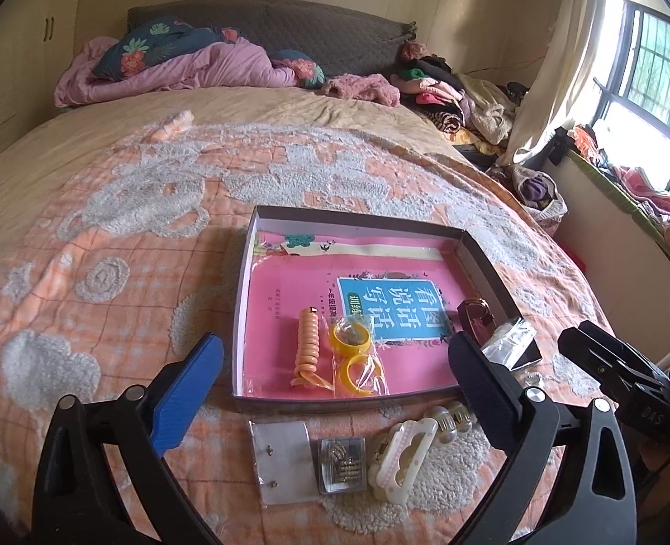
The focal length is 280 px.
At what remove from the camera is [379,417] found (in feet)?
0.68

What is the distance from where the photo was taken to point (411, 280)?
1.082 ft

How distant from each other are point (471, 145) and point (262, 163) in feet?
4.94

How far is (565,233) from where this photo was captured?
130.9 cm

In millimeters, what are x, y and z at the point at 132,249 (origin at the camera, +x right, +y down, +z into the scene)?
(-240, -24, 267)

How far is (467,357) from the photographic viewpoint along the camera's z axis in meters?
0.09

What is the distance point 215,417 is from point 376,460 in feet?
0.41

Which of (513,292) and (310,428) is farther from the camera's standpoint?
(513,292)

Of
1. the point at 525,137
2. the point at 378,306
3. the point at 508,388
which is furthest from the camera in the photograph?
the point at 525,137

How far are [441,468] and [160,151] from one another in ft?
2.17

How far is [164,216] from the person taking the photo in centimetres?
32.1

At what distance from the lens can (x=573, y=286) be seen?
0.40 m

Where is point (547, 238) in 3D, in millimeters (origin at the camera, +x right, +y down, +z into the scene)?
(512, -76, 526)

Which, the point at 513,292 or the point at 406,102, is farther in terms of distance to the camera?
the point at 406,102

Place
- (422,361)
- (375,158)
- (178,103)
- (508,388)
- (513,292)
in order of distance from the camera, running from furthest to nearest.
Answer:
(178,103) > (375,158) > (513,292) > (422,361) > (508,388)

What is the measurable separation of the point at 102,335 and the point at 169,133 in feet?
1.74

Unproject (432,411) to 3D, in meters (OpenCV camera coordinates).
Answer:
(0.081, 0.116, 0.202)

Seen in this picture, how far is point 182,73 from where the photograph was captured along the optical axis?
3.059 feet

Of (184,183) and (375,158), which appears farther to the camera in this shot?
(375,158)

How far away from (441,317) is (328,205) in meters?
0.24

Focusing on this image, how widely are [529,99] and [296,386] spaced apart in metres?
2.03

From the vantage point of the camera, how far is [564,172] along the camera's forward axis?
1.31m

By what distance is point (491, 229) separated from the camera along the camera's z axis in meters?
0.50
